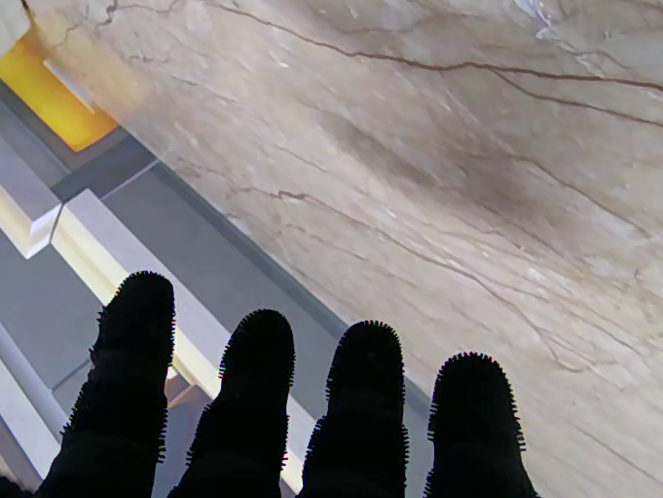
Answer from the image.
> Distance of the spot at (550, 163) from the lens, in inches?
7.7 in
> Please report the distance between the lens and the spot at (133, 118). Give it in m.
0.525 m
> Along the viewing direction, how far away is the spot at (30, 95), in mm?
591 mm
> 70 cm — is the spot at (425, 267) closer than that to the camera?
Yep
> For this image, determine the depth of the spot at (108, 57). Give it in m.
0.441 m
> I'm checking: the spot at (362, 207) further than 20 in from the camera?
Nope
